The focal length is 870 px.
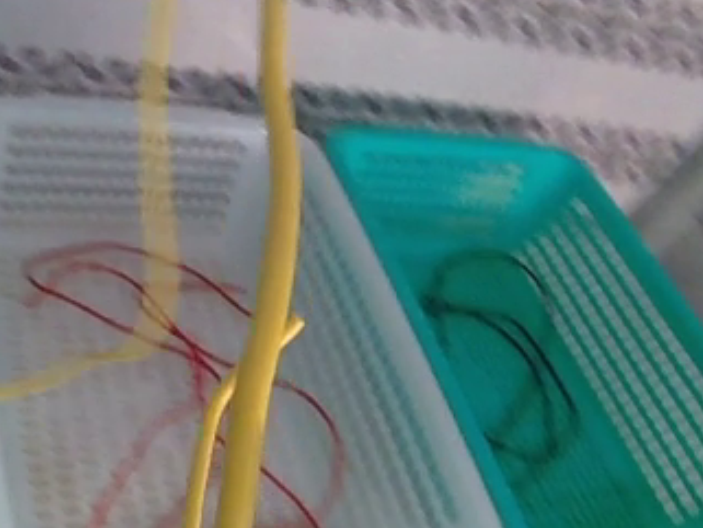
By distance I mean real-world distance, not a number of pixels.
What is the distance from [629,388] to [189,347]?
0.349 m

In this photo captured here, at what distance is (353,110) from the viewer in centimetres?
71.1

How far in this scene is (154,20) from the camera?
22.55 inches

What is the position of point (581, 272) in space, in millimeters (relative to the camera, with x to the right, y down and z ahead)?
(185, 7, 747)

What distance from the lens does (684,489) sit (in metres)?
0.663

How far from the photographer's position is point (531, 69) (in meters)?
0.747

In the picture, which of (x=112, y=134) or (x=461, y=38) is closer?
(x=112, y=134)

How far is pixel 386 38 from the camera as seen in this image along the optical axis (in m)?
0.664

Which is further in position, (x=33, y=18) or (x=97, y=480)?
(x=33, y=18)

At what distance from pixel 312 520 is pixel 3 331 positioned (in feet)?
0.734

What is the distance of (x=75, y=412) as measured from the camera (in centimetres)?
50.1

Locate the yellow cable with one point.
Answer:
[283,158]

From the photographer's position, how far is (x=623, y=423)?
2.304ft

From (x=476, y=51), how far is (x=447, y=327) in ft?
0.722

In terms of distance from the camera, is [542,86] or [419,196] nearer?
[419,196]

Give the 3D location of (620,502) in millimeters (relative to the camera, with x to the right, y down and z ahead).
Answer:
(196, 176, 672)

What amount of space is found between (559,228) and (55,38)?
0.443 meters

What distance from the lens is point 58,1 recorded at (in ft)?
1.749
